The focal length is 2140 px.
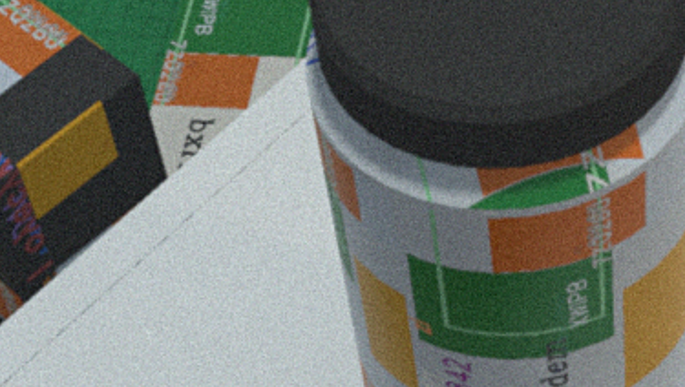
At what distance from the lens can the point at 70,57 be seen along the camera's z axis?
0.731 m

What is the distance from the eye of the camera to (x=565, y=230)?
34.5cm

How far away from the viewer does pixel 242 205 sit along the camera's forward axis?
0.518 m

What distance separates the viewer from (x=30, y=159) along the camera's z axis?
705 millimetres

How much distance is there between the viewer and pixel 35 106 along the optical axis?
71.8cm

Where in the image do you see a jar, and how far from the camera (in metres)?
[517, 205], 0.339 metres

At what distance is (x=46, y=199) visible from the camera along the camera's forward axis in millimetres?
722
